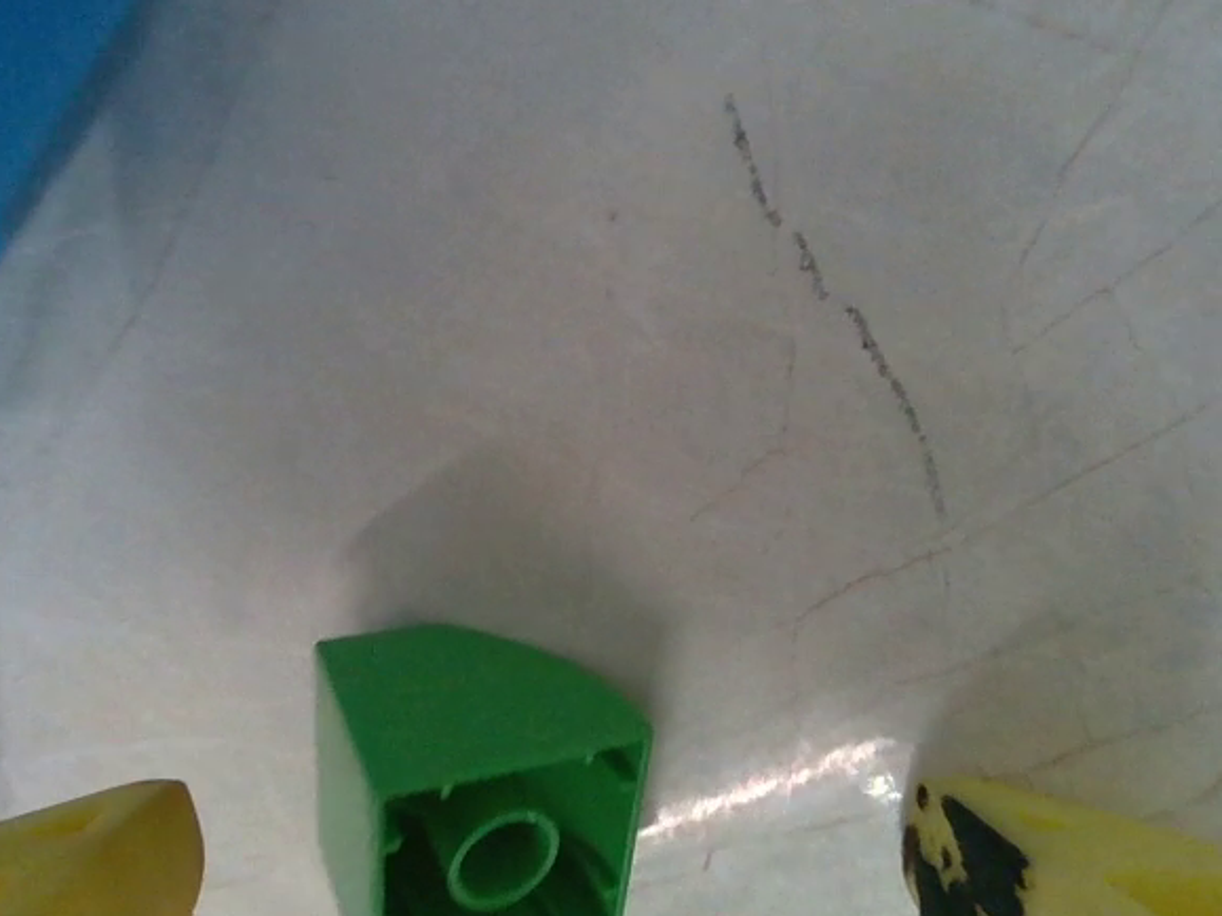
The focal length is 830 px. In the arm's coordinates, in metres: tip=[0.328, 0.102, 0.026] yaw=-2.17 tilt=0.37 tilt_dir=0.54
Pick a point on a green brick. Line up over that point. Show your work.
Green brick: at (480, 834)
Spot straight below the gripper: (550, 822)
Offset right in the picture ≈ -0.006 m
Offset up in the picture ≈ 0.002 m
Picture right, in the arm's axes = (cos(yaw), sin(yaw)) = (cos(-2.17), sin(-2.17)) = (-0.564, -0.826)
Picture up, in the arm's axes = (-sin(yaw), cos(yaw)) = (0.826, -0.564)
Move = offset right · picture right + offset up · picture up = -0.006 · (-0.564, -0.826) + 0.002 · (0.826, -0.564) = (0.005, 0.004) m
Target = tip + move = (0.328, 0.102) + (0.005, 0.004) = (0.333, 0.106) m
Distance to move = √(0.005² + 0.004²) = 0.006 m
Lined up to begin with (within 0.02 m)? 0.006 < 0.02, so yes
